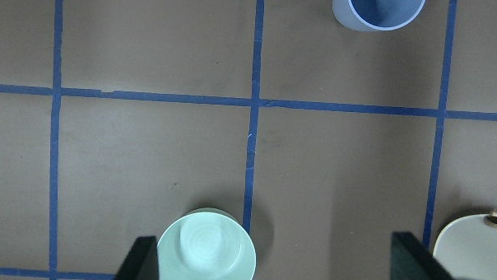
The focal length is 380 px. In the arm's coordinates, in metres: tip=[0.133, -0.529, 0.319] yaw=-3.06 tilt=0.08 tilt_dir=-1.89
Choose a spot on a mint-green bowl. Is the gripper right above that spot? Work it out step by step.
Mint-green bowl: at (206, 250)
Where the gripper would land: (248, 143)
Gap right in the picture ≈ -0.056 m
Gap up in the picture ≈ -0.136 m
Picture right, in the arm's axes = (cos(yaw), sin(yaw)) = (cos(-3.06), sin(-3.06)) = (-0.997, -0.082)
Picture up, in the arm's axes = (-sin(yaw), cos(yaw)) = (0.082, -0.997)
Move = gap right · picture right + gap up · picture up = -0.056 · (-0.997, -0.082) + (-0.136) · (0.082, -0.997) = (0.045, 0.140) m
New position = tip + move = (0.133, -0.529) + (0.045, 0.140) = (0.178, -0.389) m
Length of the move = √(0.045² + 0.140²) = 0.147 m
Lined up (within 0.02 m)? 0.147 ≥ 0.02, so no
